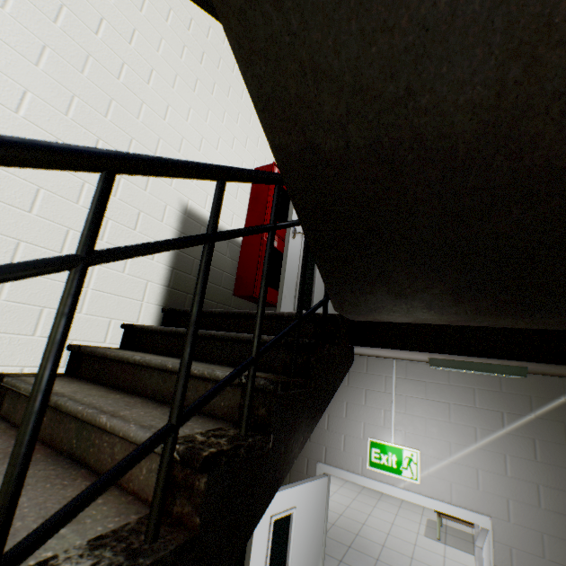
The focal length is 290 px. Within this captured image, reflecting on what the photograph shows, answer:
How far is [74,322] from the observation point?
70.8 inches

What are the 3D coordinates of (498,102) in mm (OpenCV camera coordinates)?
(536, -449, 716)

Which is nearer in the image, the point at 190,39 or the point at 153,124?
the point at 153,124

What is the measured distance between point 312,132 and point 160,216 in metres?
1.80

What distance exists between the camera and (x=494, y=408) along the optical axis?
2559 millimetres

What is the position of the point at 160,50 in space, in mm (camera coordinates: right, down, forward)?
(-1019, -1929, 2377)

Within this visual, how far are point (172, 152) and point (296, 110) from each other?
76.6 inches

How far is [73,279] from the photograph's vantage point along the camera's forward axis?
1.70ft

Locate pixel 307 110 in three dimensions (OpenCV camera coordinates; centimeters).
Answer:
(8, -53, 88)

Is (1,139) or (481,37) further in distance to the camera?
(481,37)

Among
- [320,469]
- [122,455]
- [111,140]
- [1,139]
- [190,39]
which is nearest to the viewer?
[1,139]

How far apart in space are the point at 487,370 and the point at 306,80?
1.88m

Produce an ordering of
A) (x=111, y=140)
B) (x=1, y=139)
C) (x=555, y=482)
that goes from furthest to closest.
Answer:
(x=555, y=482)
(x=111, y=140)
(x=1, y=139)

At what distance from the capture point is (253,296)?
2.95 meters

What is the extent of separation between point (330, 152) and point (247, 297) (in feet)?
7.66

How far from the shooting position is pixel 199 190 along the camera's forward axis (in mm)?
2725

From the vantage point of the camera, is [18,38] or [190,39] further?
[190,39]

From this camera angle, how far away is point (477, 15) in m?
0.63

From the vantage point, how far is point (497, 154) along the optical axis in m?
0.79

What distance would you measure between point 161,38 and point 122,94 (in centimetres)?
74

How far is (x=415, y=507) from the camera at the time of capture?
723cm

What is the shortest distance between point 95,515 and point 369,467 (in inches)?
112

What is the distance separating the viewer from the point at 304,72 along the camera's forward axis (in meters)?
0.82
